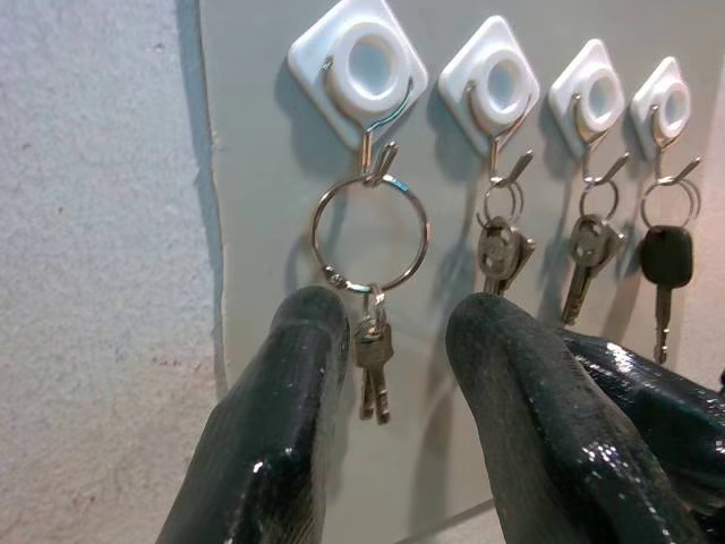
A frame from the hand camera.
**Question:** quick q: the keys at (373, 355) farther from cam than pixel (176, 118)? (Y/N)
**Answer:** Y

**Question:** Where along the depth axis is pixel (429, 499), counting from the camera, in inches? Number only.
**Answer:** 8.7

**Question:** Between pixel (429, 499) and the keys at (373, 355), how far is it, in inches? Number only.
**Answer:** 4.0

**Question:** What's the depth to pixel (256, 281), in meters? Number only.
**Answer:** 0.160

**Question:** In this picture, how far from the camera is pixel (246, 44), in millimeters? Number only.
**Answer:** 142

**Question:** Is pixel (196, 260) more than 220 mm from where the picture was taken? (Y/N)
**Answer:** N

